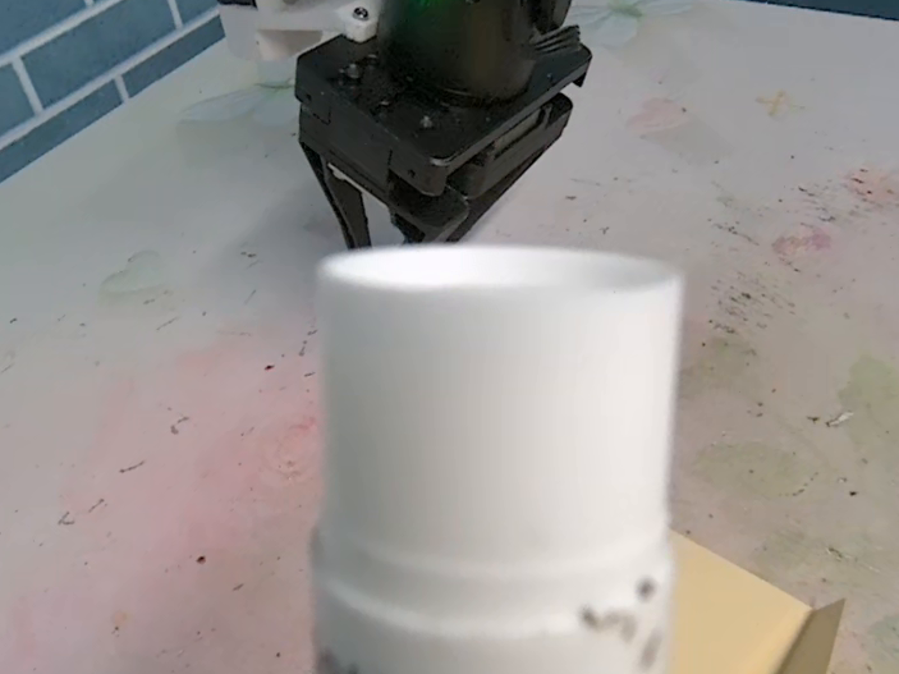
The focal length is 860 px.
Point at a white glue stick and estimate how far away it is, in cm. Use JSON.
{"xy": [496, 358], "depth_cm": 4.8}
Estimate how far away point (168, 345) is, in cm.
40.5
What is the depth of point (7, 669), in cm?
29.8
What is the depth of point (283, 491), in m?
0.338
